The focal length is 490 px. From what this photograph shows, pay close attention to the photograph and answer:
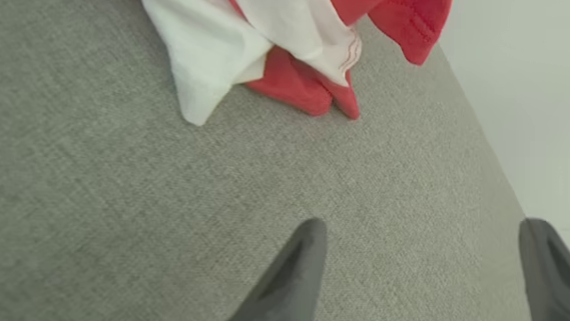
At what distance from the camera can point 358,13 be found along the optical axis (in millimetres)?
171

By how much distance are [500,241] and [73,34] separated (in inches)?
10.74

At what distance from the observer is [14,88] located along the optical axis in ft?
0.46

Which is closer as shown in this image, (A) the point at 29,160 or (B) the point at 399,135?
(A) the point at 29,160

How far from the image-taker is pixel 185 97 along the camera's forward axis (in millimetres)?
161

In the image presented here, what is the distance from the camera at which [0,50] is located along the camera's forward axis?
0.14 m

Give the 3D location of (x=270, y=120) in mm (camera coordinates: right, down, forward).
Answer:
(-5, -15, 190)

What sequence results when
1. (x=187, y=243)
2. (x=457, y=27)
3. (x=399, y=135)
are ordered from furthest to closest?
(x=457, y=27) → (x=399, y=135) → (x=187, y=243)

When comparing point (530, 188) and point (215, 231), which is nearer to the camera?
point (215, 231)

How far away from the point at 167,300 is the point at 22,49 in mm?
75

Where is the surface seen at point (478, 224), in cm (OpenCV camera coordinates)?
(12.3, 4.1, 29.1)

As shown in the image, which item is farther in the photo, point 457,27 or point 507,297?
point 457,27

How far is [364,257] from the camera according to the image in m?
0.20

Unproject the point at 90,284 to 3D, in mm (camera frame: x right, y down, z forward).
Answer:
(-48, 32, 137)

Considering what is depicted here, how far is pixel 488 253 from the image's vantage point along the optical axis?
11.32 inches

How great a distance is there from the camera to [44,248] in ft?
0.44

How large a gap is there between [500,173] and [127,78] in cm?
31.0

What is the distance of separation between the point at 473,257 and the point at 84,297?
210 millimetres

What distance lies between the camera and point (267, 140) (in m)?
0.19

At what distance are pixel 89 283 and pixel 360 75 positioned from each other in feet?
0.52

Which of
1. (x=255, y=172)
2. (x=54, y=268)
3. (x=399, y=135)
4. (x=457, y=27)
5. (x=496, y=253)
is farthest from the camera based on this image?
(x=457, y=27)

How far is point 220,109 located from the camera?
0.18m
